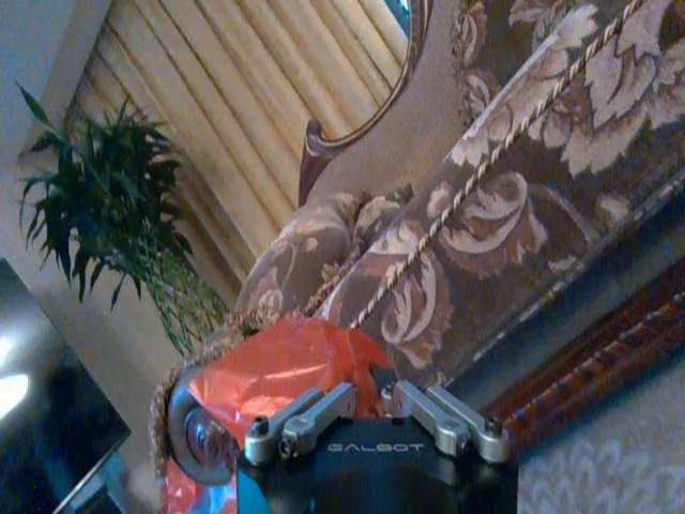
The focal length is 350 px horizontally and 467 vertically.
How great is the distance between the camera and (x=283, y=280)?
2.655 ft

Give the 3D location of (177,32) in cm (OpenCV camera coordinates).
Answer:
(-107.0, -109.5, 217.9)

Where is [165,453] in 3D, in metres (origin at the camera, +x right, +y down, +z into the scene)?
(-0.439, 0.344, 0.837)

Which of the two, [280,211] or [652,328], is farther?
[280,211]

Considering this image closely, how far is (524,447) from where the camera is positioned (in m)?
0.637

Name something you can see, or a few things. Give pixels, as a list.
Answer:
- red garbage bag (280, 371)

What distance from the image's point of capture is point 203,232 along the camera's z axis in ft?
7.932

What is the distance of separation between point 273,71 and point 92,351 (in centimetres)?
163.6

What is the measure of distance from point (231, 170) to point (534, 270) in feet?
6.987

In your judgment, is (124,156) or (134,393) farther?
(134,393)

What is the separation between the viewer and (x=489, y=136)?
0.524m

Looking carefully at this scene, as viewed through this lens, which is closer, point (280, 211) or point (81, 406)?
point (81, 406)

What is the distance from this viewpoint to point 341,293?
0.662 meters

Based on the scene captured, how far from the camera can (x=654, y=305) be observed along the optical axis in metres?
0.541

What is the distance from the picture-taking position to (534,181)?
0.483m

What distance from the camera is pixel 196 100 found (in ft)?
7.353

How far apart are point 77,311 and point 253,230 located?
1.081 meters

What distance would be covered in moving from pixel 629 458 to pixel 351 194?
1091 mm
